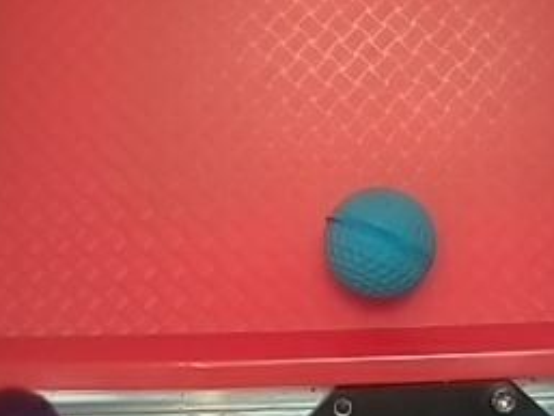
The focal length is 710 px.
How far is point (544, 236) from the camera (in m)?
0.292
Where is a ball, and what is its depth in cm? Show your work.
Pixel: (382, 240)
Edge pixels: (327, 236), (433, 251)
Span in the image = √((433 - 327)² + (251 - 236)²) = 107 px
Real span ≈ 4.2 cm
Distance = focal length · real span / span in the image = 710 · 4.2 / 107 = 27.9 cm
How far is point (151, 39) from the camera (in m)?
0.301
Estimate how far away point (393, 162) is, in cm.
29.5
